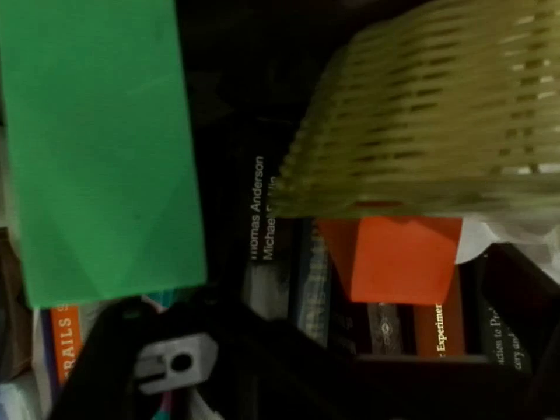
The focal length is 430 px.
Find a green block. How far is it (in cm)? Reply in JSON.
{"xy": [97, 114], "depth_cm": 8.9}
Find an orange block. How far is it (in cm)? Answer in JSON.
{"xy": [392, 252], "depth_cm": 14.5}
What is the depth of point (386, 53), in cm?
13.3
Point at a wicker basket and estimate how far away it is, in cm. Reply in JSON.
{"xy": [486, 109], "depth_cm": 10.7}
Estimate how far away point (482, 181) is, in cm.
9.9
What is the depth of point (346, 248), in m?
0.157
